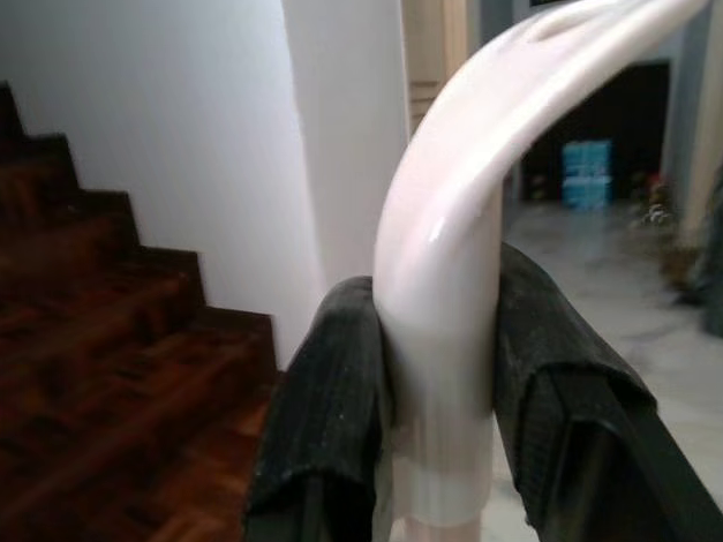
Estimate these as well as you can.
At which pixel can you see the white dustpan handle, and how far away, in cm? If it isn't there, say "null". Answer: (x=456, y=238), 6.3 centimeters
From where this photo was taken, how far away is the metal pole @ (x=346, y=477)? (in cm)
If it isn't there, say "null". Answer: null
